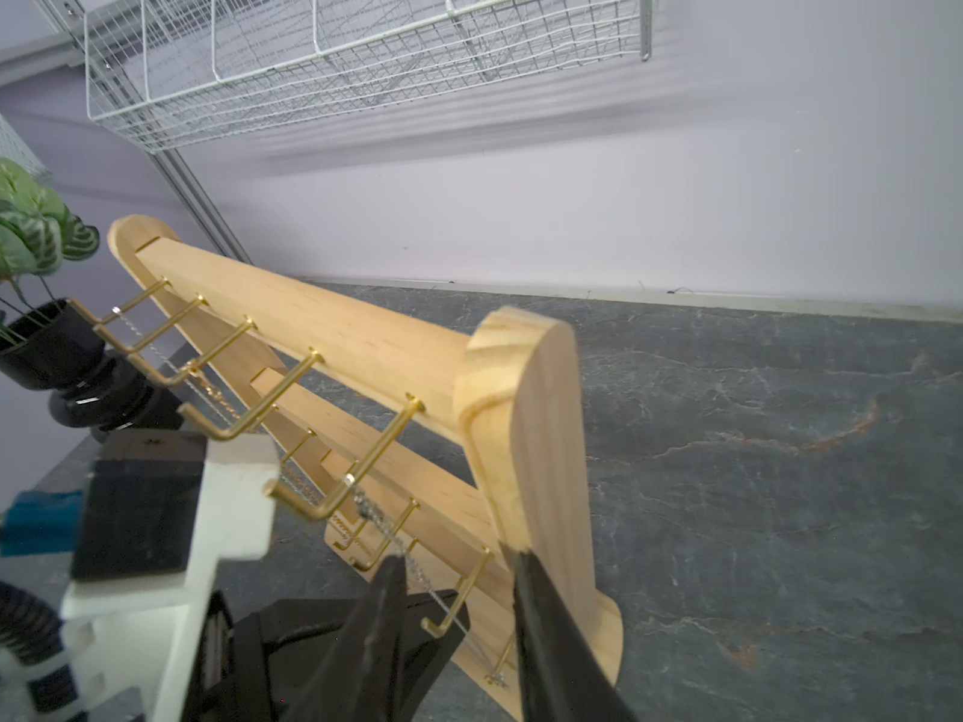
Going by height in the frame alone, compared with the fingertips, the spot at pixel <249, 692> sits lower.
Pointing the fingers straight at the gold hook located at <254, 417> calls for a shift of 5 cm left and 2 cm up.
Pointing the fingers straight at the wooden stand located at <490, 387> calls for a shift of 1 cm right and 5 cm up.
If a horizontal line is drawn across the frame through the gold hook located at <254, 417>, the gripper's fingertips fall below it.
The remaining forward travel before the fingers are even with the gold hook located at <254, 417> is 3 cm.
